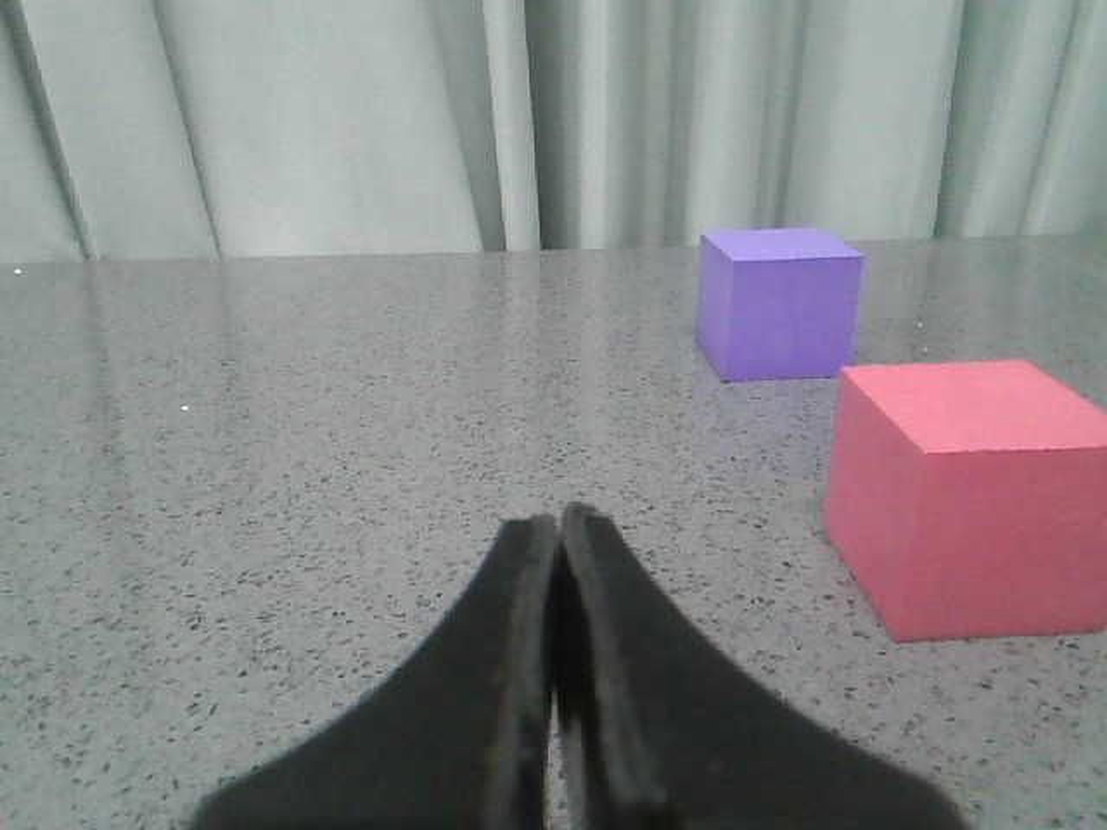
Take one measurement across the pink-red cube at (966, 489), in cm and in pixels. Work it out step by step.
Physical span ≈ 8.0 cm
Edge pixels: (966, 363), (966, 635)
Span in the image = 635 − 363 = 272 px
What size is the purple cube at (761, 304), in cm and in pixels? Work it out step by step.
Physical span ≈ 7.9 cm
Edge pixels: (697, 304), (857, 304)
Span in the image = 857 − 697 = 160 px
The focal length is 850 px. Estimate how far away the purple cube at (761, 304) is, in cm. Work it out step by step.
Depth = focal length × physical span ÷ span in the image = 850 × 7.9 ÷ 160 = 42.0 cm
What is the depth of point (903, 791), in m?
0.060
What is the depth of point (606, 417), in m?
0.369
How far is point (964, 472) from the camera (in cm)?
21.3
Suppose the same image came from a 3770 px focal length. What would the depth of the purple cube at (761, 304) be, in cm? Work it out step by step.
Depth = focal length × physical span ÷ span in the image = 3770 × 7.9 ÷ 160 = 186.1 cm
